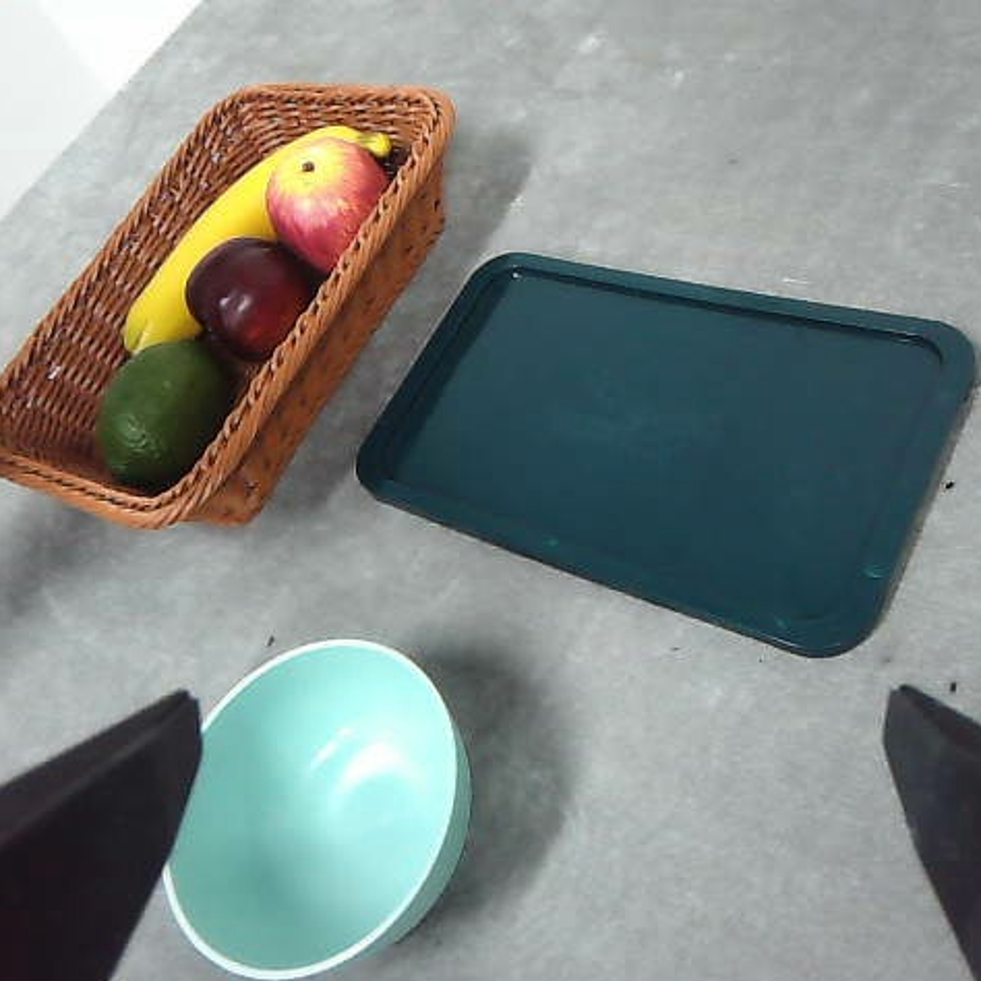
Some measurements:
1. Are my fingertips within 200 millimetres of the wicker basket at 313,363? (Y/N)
N.
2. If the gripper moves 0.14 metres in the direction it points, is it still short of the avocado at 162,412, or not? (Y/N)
Y.
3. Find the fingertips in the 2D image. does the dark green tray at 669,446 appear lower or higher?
In the 2D image, the dark green tray at 669,446 appears higher than the fingertips.
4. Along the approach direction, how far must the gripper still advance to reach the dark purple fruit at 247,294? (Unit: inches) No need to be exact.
Roughly 16 inches.
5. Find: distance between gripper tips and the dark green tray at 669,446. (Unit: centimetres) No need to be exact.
Distance is 31 centimetres.
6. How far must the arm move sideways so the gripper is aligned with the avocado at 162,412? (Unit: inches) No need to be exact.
Estimate: 8 inches left.
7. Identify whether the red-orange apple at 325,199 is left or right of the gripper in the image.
Left, judging by the image.
